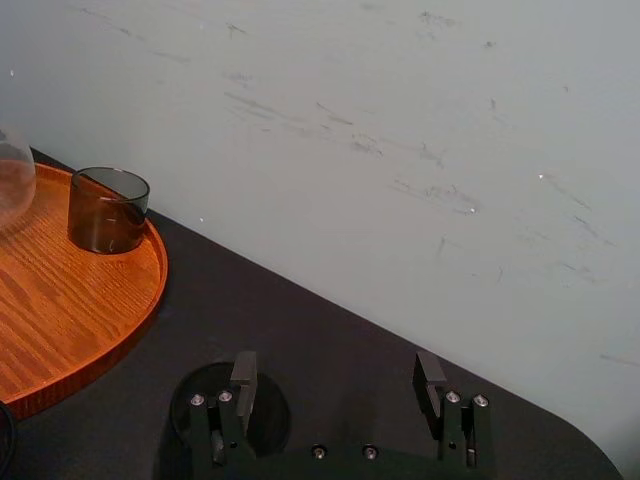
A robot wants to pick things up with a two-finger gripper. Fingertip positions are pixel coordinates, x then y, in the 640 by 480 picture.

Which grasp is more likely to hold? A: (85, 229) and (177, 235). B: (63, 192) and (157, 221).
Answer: B

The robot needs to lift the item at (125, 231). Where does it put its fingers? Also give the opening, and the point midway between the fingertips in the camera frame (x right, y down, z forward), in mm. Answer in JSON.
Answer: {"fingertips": [[54, 203], [156, 216]], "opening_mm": 87, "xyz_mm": [-203, -34, 373]}

